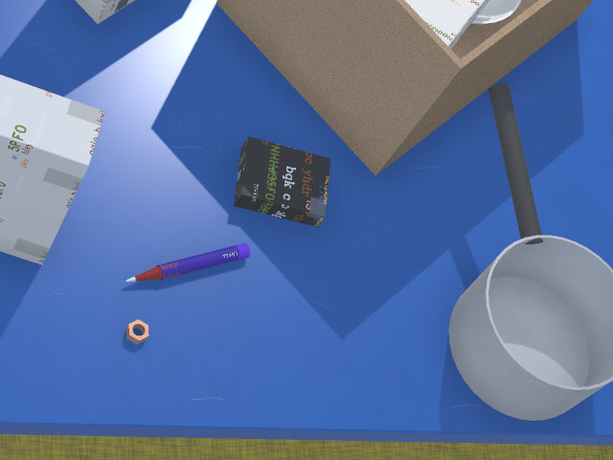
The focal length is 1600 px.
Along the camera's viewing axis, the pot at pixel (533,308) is 1.7 m out.
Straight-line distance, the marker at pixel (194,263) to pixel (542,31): 0.5 m.
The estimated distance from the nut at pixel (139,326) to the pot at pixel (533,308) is 0.4 m.
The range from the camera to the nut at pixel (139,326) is 1.5 m.
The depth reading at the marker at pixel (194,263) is 1.6 m.
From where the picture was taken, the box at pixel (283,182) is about 1.7 m away.
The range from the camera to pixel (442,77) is 1.6 m.
